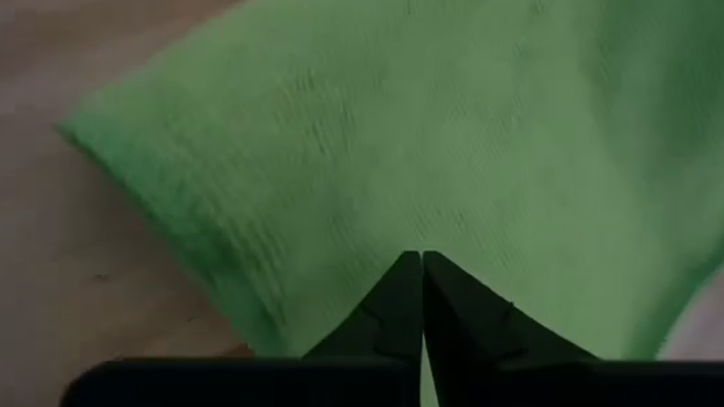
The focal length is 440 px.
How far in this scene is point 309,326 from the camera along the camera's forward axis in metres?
0.110

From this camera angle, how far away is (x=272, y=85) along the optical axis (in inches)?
4.00

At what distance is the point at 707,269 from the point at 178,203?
0.697 ft

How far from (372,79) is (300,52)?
0.020m

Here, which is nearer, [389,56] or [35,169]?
[35,169]

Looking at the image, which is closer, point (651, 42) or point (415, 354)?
point (415, 354)

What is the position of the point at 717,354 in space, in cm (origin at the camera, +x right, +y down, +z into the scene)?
(20.9, 8.9, 24.5)

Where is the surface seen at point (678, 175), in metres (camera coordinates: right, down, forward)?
(0.129, -0.011, 0.169)

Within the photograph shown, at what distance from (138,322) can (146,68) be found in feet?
0.173

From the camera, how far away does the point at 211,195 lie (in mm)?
97

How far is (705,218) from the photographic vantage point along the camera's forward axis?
175 millimetres

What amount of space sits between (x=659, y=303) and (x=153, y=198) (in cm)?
19.4

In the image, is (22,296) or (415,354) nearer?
(415,354)

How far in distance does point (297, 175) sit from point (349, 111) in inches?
0.83

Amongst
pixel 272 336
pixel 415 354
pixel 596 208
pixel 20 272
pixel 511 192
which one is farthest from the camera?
pixel 596 208

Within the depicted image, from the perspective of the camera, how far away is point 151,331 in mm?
95

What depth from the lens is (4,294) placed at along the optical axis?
8.2 centimetres

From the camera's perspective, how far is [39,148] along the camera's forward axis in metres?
0.084

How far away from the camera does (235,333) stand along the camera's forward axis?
10.3 centimetres

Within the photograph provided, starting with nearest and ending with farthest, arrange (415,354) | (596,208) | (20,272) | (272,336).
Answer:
(415,354) → (20,272) → (272,336) → (596,208)

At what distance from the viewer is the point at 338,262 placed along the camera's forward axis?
0.372 ft

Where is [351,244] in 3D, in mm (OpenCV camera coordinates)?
(-2, 11, 115)

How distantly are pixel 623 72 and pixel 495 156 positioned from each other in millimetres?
67
